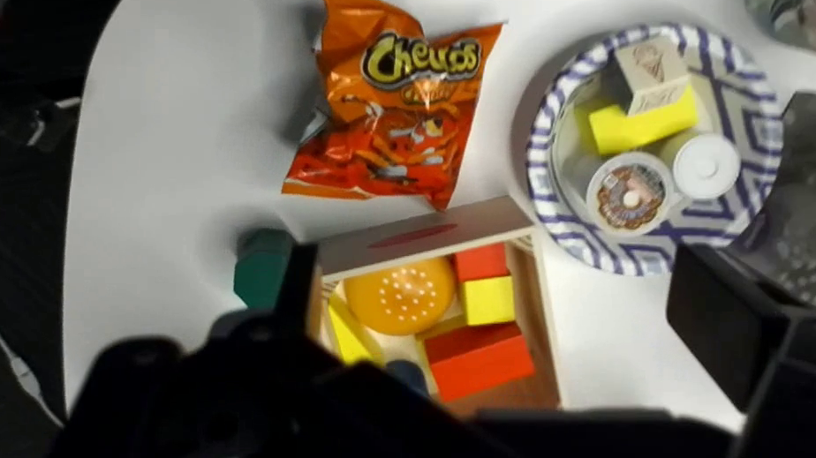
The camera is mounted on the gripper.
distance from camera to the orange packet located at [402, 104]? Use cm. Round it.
It's 36 cm away.
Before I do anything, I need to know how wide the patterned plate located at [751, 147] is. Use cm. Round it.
I'd estimate 16 cm.
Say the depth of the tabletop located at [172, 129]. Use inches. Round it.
It's 15 in away.
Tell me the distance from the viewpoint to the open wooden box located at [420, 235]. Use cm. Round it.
Roughly 39 cm from the viewpoint.
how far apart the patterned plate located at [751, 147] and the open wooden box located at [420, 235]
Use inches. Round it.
I'd say 8 in.
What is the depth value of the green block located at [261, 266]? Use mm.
The camera is 383 mm from the green block located at [261, 266].
